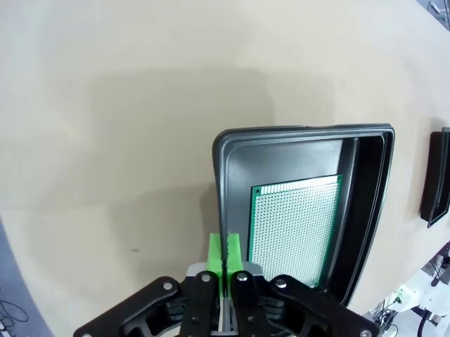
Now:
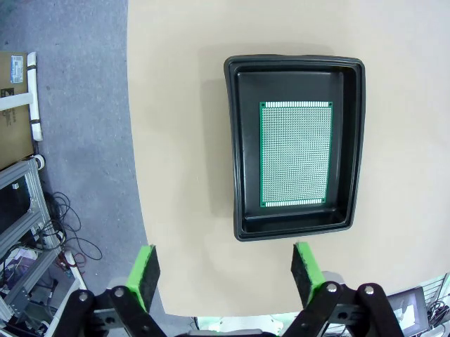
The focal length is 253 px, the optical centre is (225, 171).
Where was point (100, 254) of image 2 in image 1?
[26, 316]
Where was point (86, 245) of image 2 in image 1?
[10, 307]
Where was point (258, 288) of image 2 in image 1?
out of view
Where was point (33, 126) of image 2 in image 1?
out of view
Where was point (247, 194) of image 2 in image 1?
hidden
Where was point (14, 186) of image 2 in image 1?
out of view
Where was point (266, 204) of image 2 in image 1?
hidden
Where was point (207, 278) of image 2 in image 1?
out of view
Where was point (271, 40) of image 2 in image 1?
[164, 102]
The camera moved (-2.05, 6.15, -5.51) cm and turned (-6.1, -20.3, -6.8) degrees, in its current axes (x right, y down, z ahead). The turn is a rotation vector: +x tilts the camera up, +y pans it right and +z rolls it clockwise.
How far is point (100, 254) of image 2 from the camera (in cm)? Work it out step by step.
Match in image 1: (26, 316)
Lens distortion: too large to triangulate
Depth: about 143.0 cm
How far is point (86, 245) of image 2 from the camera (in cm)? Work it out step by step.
Match in image 1: (10, 307)
Lens distortion: too large to triangulate
Depth: about 140.9 cm
